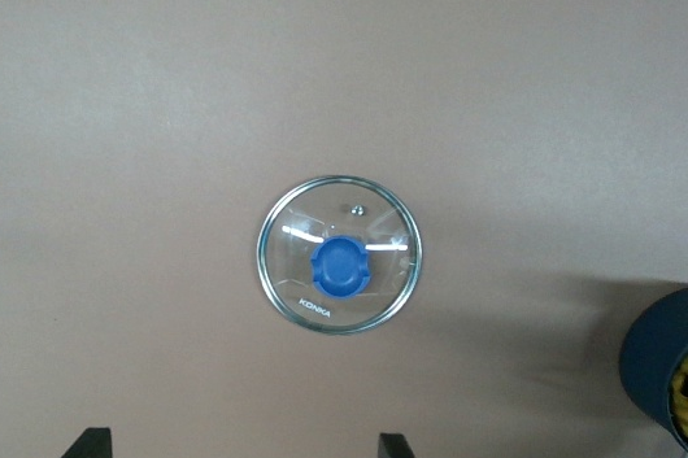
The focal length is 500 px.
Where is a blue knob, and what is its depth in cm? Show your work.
Pixel: (340, 257)
Edge pixels: (337, 236), (342, 298)
Size in pixels = √((342 - 337)² + (298 - 236)²) = 62 px
Actual size ≈ 6.1 cm
Depth = focal length × actual size / size in pixels = 500 × 6.1 / 62 = 49.2 cm
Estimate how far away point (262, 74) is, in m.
0.505
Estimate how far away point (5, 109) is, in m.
0.528
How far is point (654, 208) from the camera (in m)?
0.510
